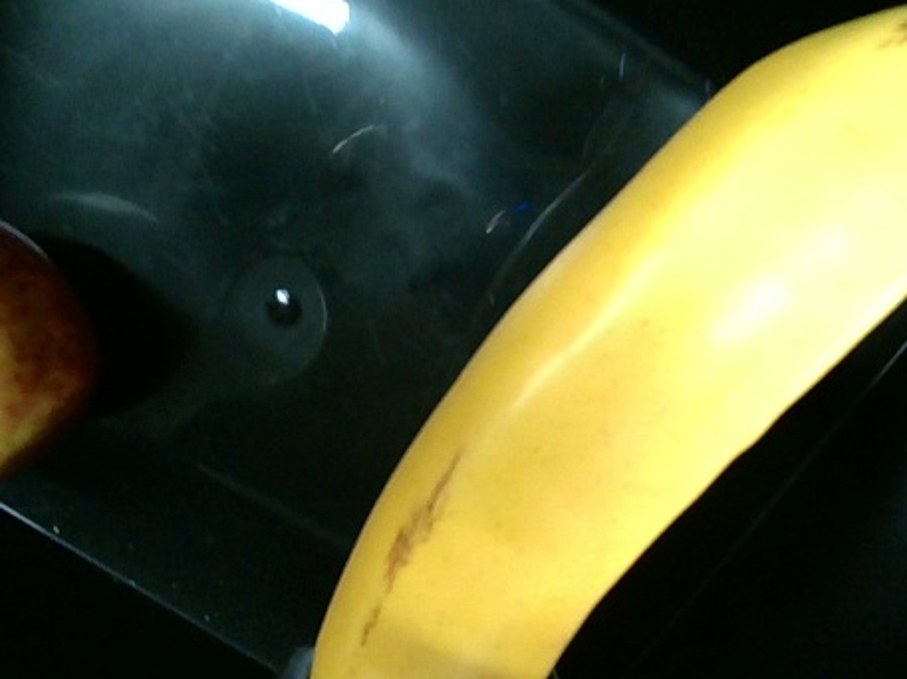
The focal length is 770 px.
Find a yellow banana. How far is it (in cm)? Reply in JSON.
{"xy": [620, 423], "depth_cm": 10.1}
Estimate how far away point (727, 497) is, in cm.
22.3
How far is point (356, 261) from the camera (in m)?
0.21
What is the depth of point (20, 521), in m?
0.25
